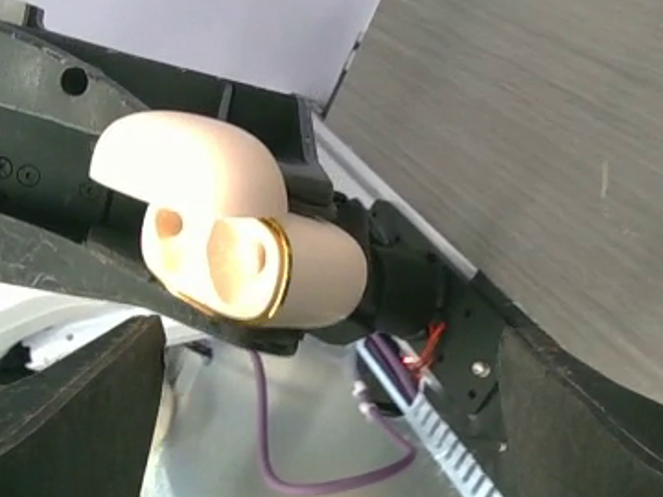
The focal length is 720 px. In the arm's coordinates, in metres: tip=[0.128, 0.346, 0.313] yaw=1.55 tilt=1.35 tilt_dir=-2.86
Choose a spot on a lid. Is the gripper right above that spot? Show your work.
Lid: pixel (197, 166)
Where the gripper would land: (328, 345)
Gap right in the picture: about 0.010 m (measured parallel to the ground, though from here the point appears left of the landing spot)
Gap up in the picture: about 0.026 m
Picture right, in the arm's axes = (cos(yaw), sin(yaw)) = (cos(1.55), sin(1.55)) = (0.021, 1.000)
Picture up, in the arm's axes = (-sin(yaw), cos(yaw)) = (-1.000, 0.021)
Move = gap right * picture right + gap up * picture up = 0.010 * (0.021, 1.000) + 0.026 * (-1.000, 0.021) = (-0.026, 0.011) m
Goal = tip + move = (0.128, 0.346) + (-0.026, 0.011) = (0.102, 0.357) m
Length of the move = sqrt((-0.026)^2 + 0.011^2) = 0.028 m
Lined up (within 0.02 m)? 0.028 >= 0.02, so no
